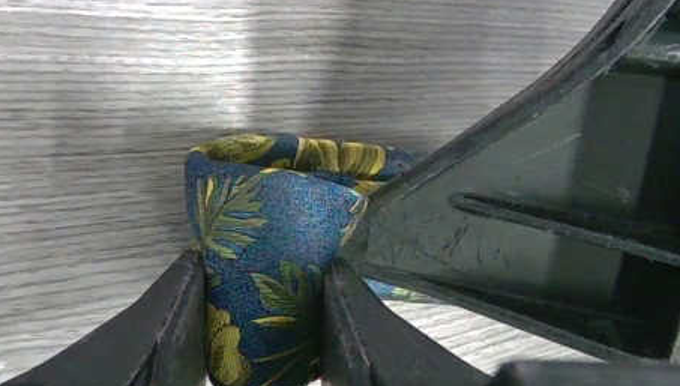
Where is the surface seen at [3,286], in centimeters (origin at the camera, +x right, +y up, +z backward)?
(-7.9, -2.2, -14.5)

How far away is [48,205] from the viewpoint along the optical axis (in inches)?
5.77

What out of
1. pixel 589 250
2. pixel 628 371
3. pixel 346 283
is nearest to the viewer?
pixel 628 371

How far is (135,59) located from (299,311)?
0.239ft

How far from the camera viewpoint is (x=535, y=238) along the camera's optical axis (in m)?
0.147

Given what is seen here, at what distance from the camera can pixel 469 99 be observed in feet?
0.699

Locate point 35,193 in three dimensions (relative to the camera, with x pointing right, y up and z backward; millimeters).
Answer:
(-71, 0, -144)

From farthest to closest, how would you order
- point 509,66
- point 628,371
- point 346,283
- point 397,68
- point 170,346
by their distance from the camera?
1. point 509,66
2. point 397,68
3. point 346,283
4. point 170,346
5. point 628,371

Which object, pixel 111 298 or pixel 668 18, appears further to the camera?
pixel 111 298

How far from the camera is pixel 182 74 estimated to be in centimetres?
15.7

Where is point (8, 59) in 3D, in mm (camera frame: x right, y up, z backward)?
(-72, 29, -134)

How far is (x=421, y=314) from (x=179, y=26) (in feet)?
0.420

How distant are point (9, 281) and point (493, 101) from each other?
0.156 meters

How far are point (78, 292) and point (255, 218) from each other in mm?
63

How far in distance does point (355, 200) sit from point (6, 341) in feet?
0.299

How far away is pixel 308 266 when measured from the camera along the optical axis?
0.407 ft

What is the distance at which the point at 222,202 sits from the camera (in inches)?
4.86

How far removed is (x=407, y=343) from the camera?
0.308 ft

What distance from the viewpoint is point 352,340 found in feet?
0.311

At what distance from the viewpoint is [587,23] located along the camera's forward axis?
0.236m

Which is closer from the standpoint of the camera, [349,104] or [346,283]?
[346,283]

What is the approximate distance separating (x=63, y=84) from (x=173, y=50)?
1.09 inches

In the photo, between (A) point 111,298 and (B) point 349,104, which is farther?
(B) point 349,104
